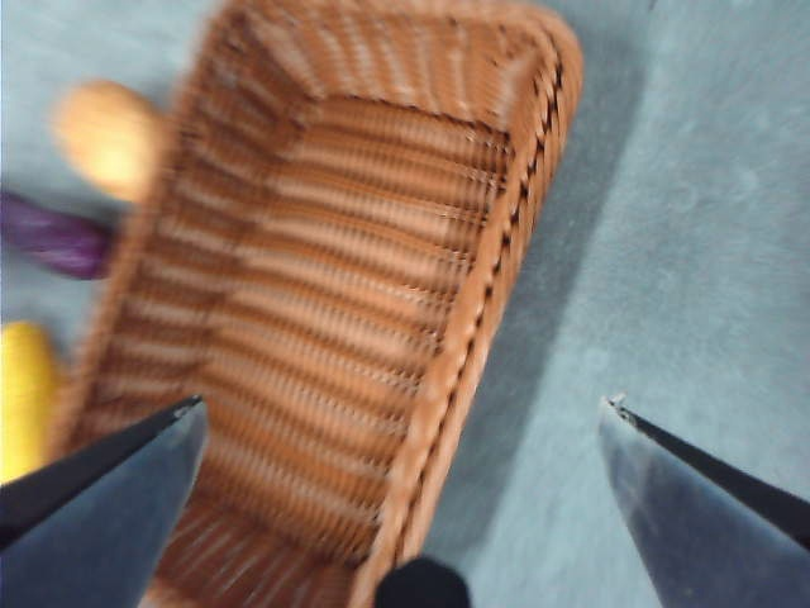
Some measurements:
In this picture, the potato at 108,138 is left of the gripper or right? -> Left
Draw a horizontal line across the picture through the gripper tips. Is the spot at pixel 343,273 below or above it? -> Above
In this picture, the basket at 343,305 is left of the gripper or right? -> Left
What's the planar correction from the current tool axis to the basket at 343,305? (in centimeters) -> Left: 3.7 centimeters, then down: 3.9 centimeters
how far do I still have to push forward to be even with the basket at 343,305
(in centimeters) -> Roughly 16.6 centimeters
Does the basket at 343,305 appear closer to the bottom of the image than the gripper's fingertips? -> No
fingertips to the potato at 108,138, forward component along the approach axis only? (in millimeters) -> Roughly 203 millimeters
